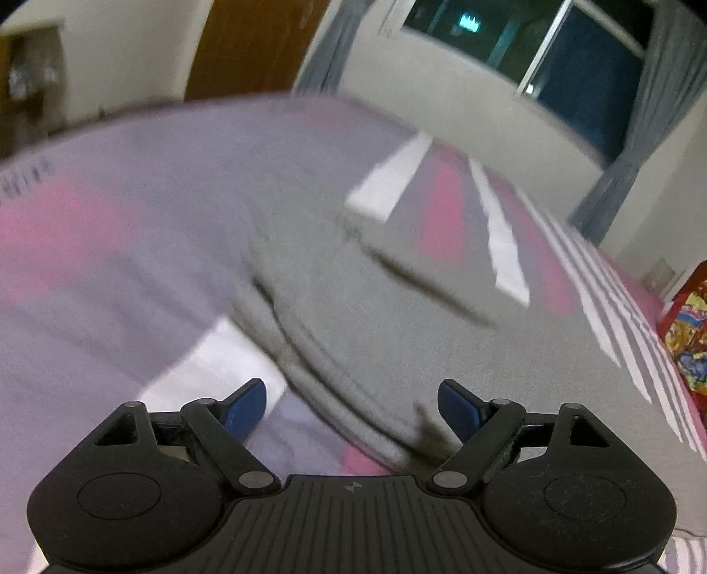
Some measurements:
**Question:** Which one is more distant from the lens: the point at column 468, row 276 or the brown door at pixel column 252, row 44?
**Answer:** brown door at pixel column 252, row 44

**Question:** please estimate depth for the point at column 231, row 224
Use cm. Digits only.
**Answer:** 22.4

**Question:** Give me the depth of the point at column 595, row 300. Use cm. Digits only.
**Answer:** 49.5

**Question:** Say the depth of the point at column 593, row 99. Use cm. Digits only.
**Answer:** 126.6

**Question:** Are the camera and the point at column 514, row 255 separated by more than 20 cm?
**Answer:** yes

